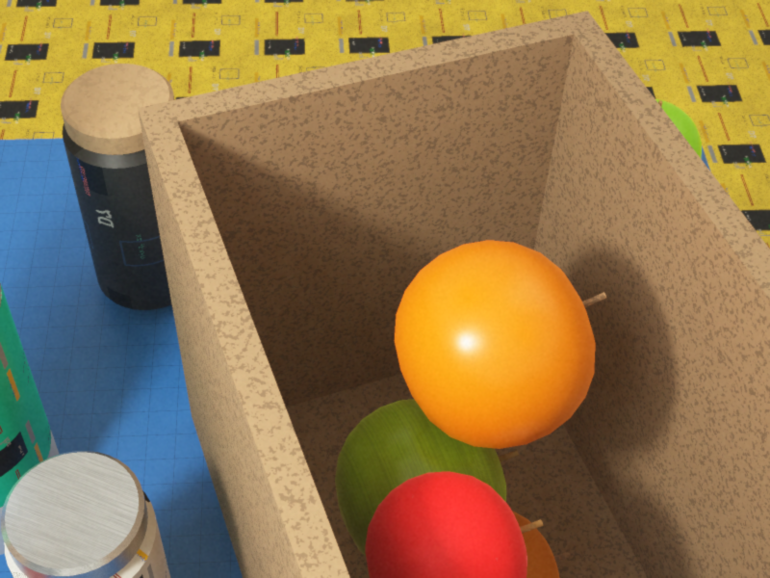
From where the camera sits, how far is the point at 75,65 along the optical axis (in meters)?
2.136

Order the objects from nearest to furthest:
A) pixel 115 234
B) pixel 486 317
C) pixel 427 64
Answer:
pixel 486 317 < pixel 427 64 < pixel 115 234

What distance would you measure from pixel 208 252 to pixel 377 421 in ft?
0.360

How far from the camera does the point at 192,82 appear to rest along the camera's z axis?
2116mm

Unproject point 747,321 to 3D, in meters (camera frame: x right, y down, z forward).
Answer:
(0.133, 0.012, 0.435)

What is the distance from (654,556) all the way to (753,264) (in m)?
0.197

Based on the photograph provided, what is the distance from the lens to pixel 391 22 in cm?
224.1

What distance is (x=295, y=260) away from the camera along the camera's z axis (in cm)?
55.5

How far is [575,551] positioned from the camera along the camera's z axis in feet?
1.942

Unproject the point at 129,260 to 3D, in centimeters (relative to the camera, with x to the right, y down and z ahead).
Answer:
(-13.9, -1.5, 64.6)

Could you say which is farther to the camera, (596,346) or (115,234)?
(115,234)

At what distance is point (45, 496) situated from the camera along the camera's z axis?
0.466 metres

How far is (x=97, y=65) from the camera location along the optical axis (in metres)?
2.138

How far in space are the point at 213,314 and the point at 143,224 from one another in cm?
23.4

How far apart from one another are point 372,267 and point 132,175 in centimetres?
13.1

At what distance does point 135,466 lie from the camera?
619mm

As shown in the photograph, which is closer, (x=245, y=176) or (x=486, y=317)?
(x=486, y=317)

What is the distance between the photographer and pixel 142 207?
61.6cm

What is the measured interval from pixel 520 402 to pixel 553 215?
0.173 m

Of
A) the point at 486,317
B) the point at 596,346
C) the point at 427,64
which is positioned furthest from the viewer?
the point at 596,346

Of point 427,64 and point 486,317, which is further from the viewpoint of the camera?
point 427,64

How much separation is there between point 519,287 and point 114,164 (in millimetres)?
253

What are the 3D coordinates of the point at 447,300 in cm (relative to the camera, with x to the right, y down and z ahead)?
(2.3, 0.4, 43.3)
